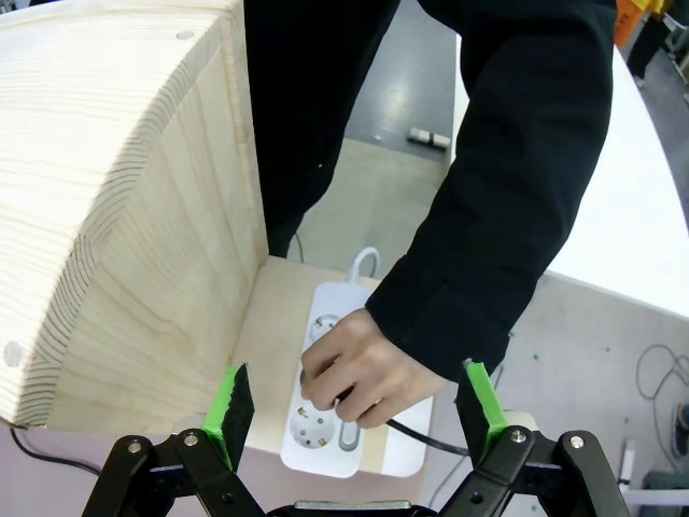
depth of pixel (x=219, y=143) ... 8.0 in.
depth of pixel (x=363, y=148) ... 67.2 in.
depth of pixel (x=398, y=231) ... 61.0 in.
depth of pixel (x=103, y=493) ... 2.7 in.
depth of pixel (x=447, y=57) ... 83.3 in.
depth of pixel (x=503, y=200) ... 8.5 in.
